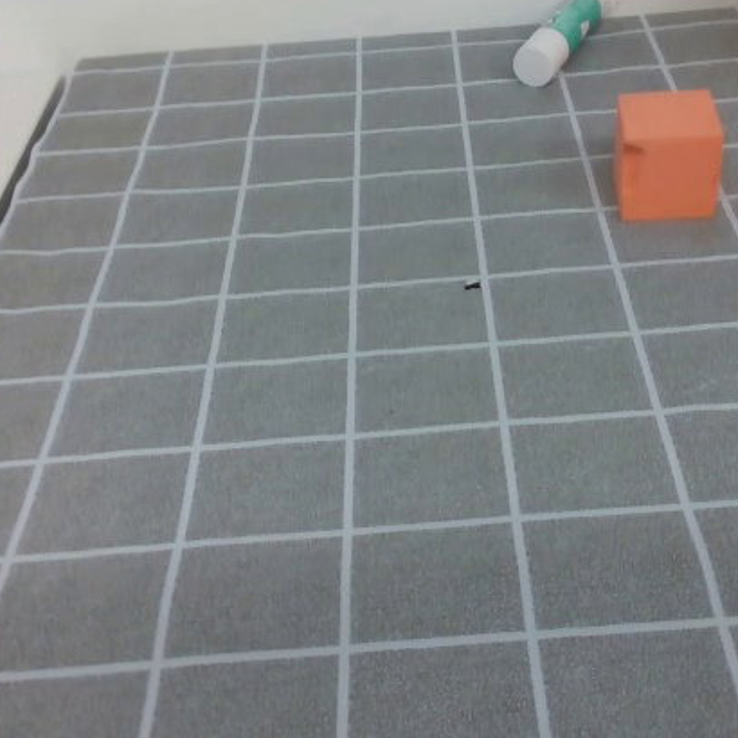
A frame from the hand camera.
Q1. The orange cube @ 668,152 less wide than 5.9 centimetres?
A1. Yep.

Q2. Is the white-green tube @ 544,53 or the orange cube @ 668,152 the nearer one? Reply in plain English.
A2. In the depth comparison of the white-green tube @ 544,53 and the orange cube @ 668,152, the closer one is the orange cube.

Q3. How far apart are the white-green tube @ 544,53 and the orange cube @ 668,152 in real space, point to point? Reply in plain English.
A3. Between the white-green tube @ 544,53 and the orange cube @ 668,152, the distance is 5.5 inches.

